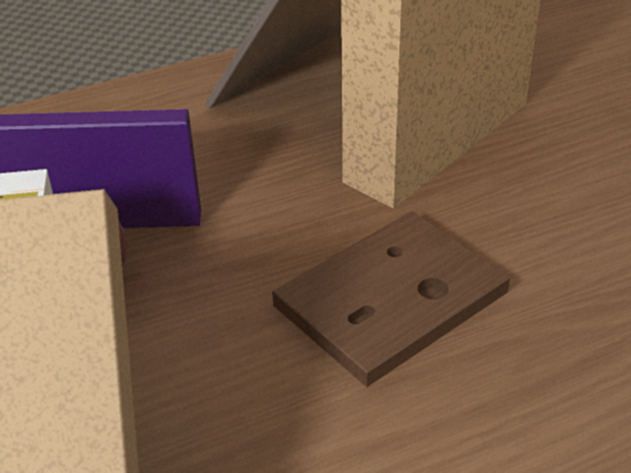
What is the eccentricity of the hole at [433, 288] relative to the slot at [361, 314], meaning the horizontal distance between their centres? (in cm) 3.2
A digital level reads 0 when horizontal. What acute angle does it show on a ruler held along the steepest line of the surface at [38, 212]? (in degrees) 39
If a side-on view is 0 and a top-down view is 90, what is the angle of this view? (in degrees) 41
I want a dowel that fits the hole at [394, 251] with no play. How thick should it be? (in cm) 0.7
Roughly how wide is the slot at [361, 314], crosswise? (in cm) 0.6
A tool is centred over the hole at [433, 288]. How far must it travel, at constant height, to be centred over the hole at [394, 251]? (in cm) 2.6
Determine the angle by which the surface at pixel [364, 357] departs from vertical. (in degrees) 90
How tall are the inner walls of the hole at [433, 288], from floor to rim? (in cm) 0.6
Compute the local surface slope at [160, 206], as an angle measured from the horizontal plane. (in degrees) 90
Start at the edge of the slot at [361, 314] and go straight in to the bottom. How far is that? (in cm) 0.5
